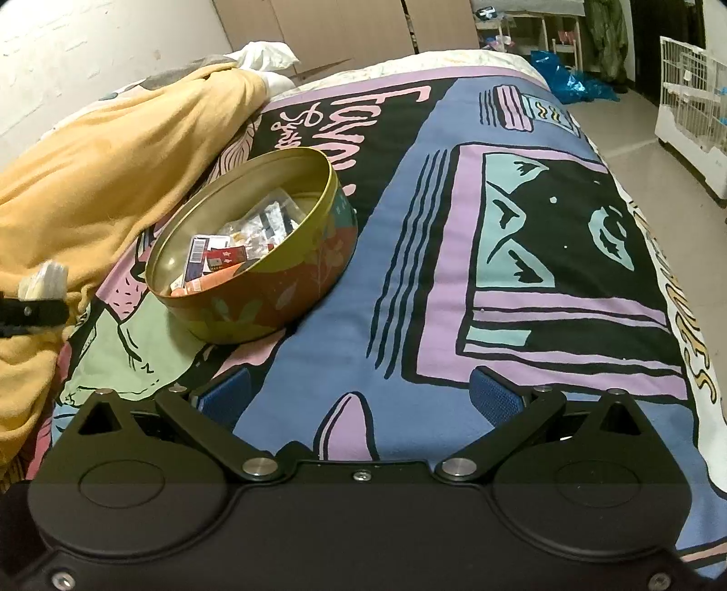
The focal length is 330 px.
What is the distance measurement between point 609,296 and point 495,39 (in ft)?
7.062

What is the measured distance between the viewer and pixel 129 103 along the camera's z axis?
65.0 cm

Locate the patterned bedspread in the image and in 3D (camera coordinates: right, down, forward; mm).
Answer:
[522, 273], at (140, -10, 270)

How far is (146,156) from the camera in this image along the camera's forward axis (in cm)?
53.9

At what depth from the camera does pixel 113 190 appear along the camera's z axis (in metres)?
0.501

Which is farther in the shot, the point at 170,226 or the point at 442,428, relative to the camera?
the point at 170,226

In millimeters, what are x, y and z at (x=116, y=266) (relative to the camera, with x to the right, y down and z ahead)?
(-449, -35, 504)

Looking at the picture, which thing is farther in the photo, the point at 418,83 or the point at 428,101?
the point at 418,83

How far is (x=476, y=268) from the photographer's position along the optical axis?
28.8 centimetres

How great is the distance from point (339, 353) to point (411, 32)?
2095 mm

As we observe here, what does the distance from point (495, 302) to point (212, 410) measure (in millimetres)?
232

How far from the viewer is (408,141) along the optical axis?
1.581 feet

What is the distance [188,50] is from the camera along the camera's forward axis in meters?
1.452

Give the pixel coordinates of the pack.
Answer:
[43, 282]

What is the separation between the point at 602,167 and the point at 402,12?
73.80 inches

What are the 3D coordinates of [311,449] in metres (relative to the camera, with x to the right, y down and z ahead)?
(-0.036, 0.120, 0.225)

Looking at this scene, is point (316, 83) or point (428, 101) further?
point (316, 83)

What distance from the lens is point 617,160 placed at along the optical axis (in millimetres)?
1174

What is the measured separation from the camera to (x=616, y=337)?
0.204m
